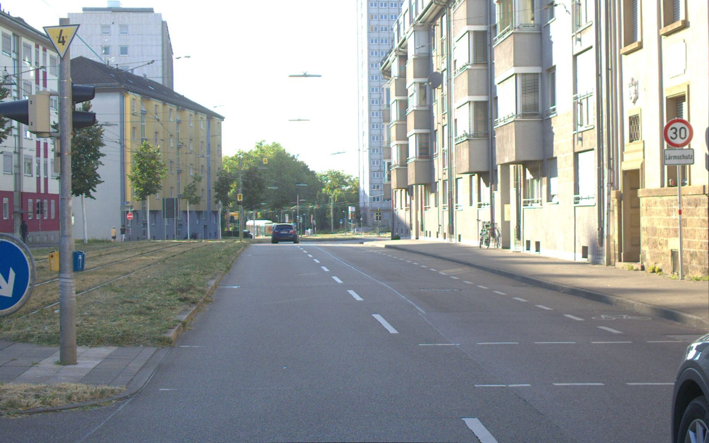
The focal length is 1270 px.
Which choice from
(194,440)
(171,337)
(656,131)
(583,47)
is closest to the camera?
(194,440)

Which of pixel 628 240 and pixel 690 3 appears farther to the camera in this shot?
pixel 628 240

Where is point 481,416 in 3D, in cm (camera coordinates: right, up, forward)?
(100, -153, 976)

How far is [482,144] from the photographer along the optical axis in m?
49.1

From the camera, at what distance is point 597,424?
957cm

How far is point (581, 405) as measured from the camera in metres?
10.4

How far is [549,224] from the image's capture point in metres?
40.4

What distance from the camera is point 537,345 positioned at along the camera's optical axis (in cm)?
1539

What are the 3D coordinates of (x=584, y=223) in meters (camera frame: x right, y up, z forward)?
(6.52, -0.19, 35.56)

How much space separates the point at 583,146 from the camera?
35529 mm

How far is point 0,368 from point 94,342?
89.7 inches

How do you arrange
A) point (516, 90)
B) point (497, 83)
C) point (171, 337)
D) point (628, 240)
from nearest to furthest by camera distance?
point (171, 337) < point (628, 240) < point (516, 90) < point (497, 83)

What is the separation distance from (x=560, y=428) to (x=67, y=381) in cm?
481

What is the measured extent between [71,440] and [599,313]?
1250 cm

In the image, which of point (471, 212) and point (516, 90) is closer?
point (516, 90)

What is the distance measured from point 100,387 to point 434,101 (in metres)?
57.7

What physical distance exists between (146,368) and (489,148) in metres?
37.3

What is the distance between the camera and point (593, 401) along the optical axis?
10584 mm

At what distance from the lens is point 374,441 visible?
28.9ft

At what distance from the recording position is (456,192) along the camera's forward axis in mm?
63372

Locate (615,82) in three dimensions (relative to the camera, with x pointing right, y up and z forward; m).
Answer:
(6.67, 3.38, 32.03)

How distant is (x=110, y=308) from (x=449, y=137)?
45947mm

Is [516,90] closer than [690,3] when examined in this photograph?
No
